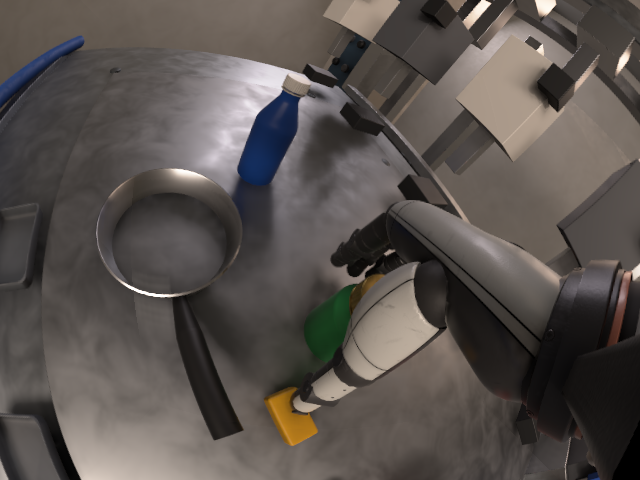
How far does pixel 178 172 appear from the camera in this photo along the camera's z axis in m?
0.233

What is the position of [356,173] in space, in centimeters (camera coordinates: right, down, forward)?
(7.4, -13.6, 47.5)

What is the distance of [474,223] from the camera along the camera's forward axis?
2147mm

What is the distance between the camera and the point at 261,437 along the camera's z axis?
0.154 meters

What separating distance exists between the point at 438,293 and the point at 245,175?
286 millimetres

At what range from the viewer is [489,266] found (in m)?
0.072

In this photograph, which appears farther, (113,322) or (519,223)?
(519,223)

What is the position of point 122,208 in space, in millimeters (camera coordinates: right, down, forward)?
(-210, -34, 195)

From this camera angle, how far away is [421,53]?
1.254 feet

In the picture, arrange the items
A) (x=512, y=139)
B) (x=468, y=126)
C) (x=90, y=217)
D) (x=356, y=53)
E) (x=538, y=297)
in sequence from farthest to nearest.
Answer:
1. (x=356, y=53)
2. (x=468, y=126)
3. (x=512, y=139)
4. (x=90, y=217)
5. (x=538, y=297)

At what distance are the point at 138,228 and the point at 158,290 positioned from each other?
7.3 cm

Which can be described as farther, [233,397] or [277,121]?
[277,121]

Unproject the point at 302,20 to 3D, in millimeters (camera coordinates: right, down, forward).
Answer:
(-208, -2610, 2019)

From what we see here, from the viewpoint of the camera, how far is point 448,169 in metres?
2.304

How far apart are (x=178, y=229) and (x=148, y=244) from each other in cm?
3.8

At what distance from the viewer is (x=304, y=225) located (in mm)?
320

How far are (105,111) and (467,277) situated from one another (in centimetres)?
49.7

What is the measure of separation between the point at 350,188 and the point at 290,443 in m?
0.393

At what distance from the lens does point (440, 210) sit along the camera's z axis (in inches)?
4.79

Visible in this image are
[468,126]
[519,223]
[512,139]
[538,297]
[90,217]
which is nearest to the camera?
[538,297]

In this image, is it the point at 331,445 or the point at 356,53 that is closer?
the point at 331,445

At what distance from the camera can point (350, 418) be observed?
7.81 inches

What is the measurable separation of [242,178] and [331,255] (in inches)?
6.32
